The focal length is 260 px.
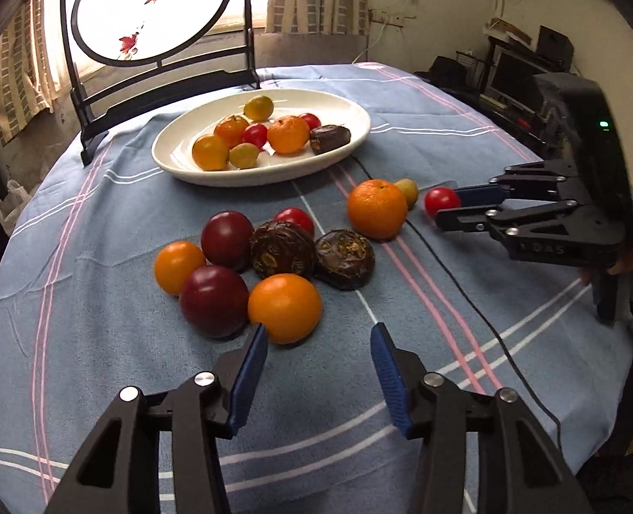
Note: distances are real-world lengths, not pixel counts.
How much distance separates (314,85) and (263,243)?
1.612 feet

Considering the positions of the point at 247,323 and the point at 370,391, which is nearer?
the point at 370,391

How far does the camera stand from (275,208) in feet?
0.708

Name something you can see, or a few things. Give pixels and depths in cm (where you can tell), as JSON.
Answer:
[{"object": "black cable", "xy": [493, 330]}, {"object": "white oval plate", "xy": [356, 142], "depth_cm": 22.4}, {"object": "black-framed round screen", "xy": [151, 48]}, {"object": "small yellow-green fruit", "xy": [408, 191]}, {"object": "red tomato", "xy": [441, 200], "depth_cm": 18.6}, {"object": "blue striped cloth", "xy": [109, 347], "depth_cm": 12.5}]

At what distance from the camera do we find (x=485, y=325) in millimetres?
145

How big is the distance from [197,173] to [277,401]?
177 millimetres

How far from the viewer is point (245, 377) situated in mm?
80

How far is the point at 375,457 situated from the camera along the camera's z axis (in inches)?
3.82

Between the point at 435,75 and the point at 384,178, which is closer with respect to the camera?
the point at 384,178

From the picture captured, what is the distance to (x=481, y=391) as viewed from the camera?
4.54 inches

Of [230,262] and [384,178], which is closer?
[230,262]

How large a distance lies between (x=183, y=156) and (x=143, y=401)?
27.5cm

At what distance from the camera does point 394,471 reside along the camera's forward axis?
0.297 feet

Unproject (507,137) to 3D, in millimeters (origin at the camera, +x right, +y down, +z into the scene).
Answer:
(351, -225, 352)

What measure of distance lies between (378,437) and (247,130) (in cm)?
28.4

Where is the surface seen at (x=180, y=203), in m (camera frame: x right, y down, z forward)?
(-0.127, -0.051, 0.218)

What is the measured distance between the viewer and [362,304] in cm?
15.8

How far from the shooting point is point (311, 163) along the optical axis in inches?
7.95
